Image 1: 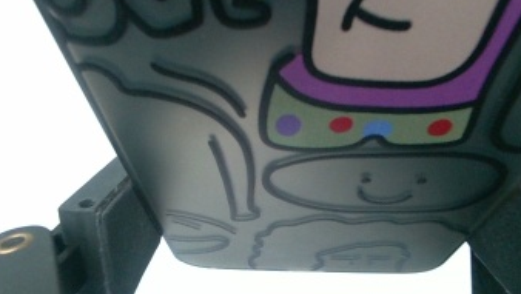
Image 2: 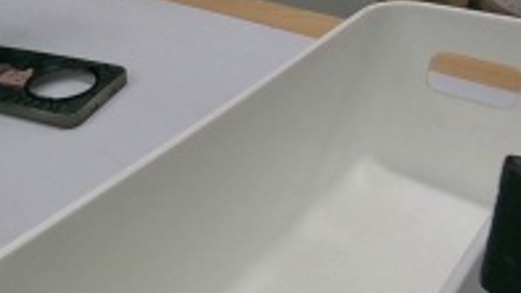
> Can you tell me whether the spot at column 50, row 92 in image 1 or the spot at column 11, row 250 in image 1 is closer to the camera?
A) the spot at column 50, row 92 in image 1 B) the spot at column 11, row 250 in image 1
B) the spot at column 11, row 250 in image 1
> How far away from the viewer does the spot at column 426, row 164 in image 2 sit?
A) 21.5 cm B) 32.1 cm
B) 32.1 cm
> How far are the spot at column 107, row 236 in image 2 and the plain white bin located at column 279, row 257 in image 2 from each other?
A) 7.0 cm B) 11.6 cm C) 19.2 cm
B) 11.6 cm
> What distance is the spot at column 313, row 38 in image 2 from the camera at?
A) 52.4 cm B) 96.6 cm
A) 52.4 cm
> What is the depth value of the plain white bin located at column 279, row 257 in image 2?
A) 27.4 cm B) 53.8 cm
A) 27.4 cm
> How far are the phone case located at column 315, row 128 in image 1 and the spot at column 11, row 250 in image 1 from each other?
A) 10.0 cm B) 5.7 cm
B) 5.7 cm
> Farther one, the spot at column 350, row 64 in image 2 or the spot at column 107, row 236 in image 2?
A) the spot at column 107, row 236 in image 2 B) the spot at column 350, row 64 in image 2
B) the spot at column 350, row 64 in image 2
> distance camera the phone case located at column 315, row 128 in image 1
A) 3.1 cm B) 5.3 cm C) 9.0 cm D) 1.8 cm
B) 5.3 cm
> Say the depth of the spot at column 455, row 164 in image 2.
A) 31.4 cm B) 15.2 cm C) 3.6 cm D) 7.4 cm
A) 31.4 cm
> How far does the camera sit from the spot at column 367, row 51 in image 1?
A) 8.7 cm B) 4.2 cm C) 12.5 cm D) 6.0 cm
B) 4.2 cm
